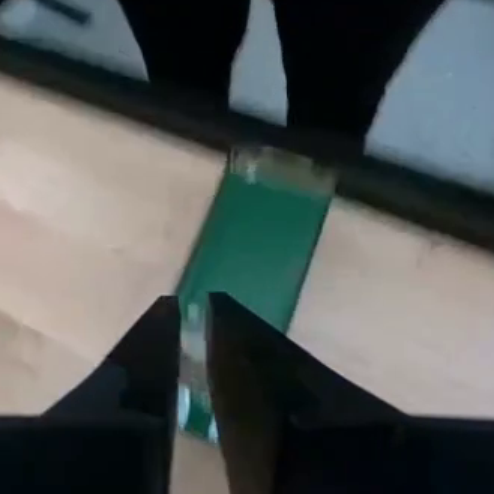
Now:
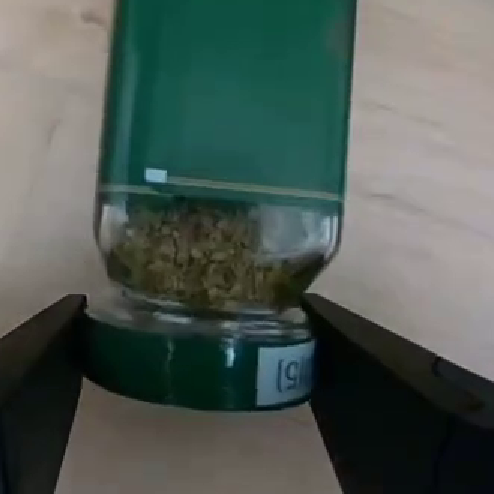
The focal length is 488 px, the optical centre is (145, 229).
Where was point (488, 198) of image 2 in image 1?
[404, 354]
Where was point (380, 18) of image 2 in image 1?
[335, 241]
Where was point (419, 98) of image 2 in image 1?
[358, 288]
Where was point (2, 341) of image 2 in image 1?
on the gripper
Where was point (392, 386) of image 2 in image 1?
on the gripper
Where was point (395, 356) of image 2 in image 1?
on the gripper
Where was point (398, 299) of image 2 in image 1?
hidden
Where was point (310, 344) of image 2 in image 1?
on the gripper
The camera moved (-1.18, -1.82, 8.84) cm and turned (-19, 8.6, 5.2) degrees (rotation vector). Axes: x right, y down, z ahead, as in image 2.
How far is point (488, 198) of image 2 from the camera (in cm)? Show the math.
In image 1: (404, 354)
Lens distortion: small
Corrected for the turn = (404, 354) rotated by (19, -8.6, -5.2) degrees = (314, 168)
Parallax in x = 314 - 488 = -174 px
Pixels from centre = 314 - 145 = 169 px
Depth = (focal length * move right - pixels from centre * move ahead) / parallax = (488 * (-1.18) - 169 * 8.84) / (-174) = (-575.84 - 1493.96) / (-174) = -2069.8 / (-174) = 11.9 cm
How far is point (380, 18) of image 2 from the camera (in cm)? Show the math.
In image 1: (335, 241)
Lens distortion: small
Corrected for the turn = (335, 241) rotated by (19, -8.6, -5.2) degrees = (255, 63)
Parallax in x = 255 - 380 = -125 px
Pixels from centre = 255 - 145 = 110 px
Depth = (focal length * move right - pixels from centre * move ahead) / parallax = (488 * (-1.18) - 110 * 8.84) / (-125) = (-575.84 - 972.4) / (-125) = -1548.24 / (-125) = 12.4 cm
